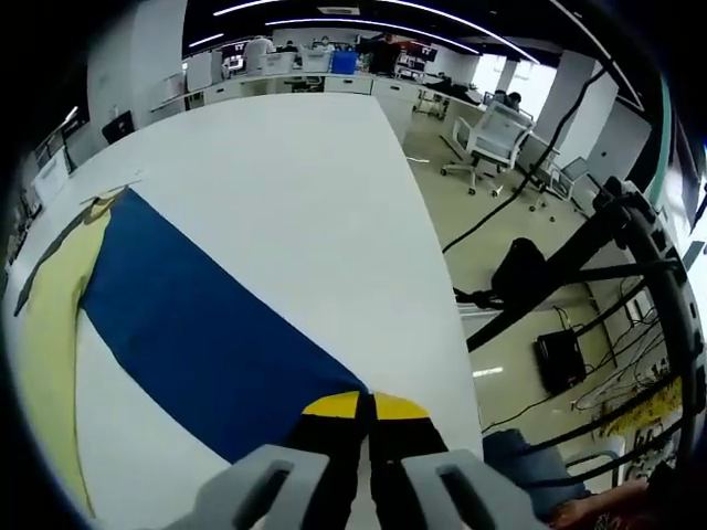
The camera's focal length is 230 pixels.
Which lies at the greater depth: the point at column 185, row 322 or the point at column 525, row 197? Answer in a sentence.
Depth comparison of the point at column 185, row 322 and the point at column 525, row 197: the farther is the point at column 525, row 197.

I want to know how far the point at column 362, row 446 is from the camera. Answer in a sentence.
The point at column 362, row 446 has a depth from the camera of 105 mm.

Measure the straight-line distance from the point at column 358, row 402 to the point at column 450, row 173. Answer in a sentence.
Between the point at column 358, row 402 and the point at column 450, row 173, the distance is 2336 mm.

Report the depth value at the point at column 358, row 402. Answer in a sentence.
The depth at the point at column 358, row 402 is 94 mm.

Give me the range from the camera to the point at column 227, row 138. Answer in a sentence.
The camera's distance to the point at column 227, row 138 comes out to 325 mm.

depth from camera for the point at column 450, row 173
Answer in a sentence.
The estimated depth of the point at column 450, row 173 from the camera is 1960 mm.

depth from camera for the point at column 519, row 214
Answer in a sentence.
The estimated depth of the point at column 519, row 214 from the camera is 1824 mm.

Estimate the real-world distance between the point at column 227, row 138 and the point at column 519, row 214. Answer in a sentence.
Going straight from the point at column 227, row 138 to the point at column 519, row 214 covers 2369 mm.

